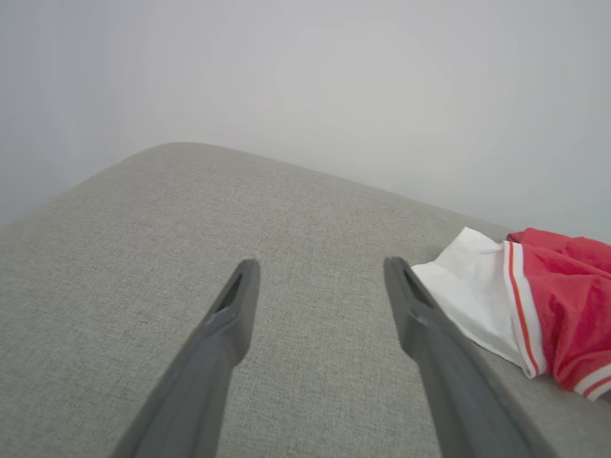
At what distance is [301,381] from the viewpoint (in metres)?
0.21

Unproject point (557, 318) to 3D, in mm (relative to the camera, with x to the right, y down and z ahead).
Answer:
(195, 69, 221)

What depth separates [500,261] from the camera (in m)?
0.29

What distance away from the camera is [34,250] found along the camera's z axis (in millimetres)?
268

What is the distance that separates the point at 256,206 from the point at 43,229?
7.90 inches

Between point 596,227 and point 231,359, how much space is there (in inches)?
34.18

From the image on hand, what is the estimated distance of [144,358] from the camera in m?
0.20

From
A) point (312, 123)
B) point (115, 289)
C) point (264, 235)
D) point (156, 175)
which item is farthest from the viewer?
point (312, 123)

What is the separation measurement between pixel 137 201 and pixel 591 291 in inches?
16.94

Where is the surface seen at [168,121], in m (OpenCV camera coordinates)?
(-0.293, -0.231, 0.692)

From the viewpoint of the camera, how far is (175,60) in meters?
0.63

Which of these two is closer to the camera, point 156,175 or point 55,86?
point 156,175

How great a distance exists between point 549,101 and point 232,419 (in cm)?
70.5

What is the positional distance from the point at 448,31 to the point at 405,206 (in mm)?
327

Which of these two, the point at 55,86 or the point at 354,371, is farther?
the point at 55,86

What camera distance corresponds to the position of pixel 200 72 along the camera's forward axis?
0.63 m

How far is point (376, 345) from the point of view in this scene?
0.23 meters

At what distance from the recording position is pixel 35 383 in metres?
0.18

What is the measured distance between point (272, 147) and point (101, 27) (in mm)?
397

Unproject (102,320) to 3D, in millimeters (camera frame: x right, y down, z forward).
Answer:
(-142, 64, 221)

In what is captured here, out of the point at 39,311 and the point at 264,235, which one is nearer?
the point at 39,311

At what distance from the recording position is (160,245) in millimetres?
289

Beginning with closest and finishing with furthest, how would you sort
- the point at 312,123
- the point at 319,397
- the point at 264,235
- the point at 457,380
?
the point at 457,380
the point at 319,397
the point at 264,235
the point at 312,123
